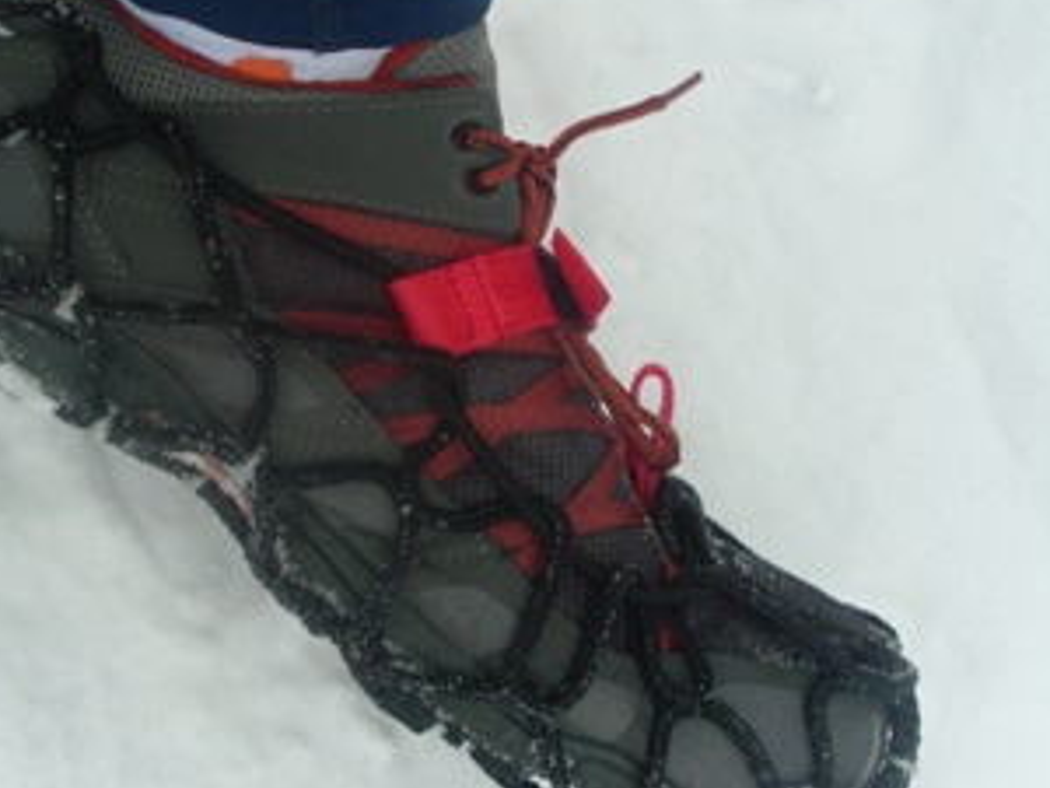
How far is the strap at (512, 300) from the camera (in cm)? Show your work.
Edges: (408, 334), (597, 274)
Physical size ≈ 4.8 cm
Size in the image = √((597 − 408)² + (334 − 274)²) = 198 px
Focal length ≈ 1720 px
Distance = focal length × physical size ÷ size in the image = 1720 × 4.8 ÷ 198 = 41.7 cm
